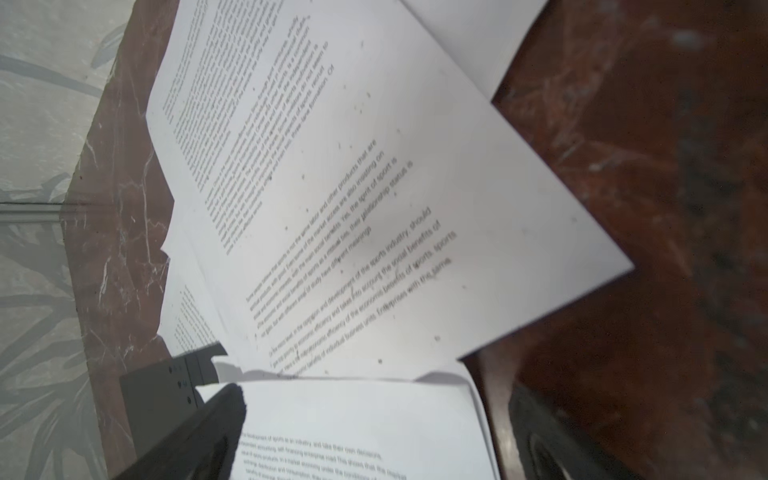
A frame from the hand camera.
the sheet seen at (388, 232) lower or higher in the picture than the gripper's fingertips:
higher
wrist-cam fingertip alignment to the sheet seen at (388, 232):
0.8 centimeters to the right, then 3.6 centimeters up
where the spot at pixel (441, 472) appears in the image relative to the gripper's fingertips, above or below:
below
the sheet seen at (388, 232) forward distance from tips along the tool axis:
5.1 centimeters
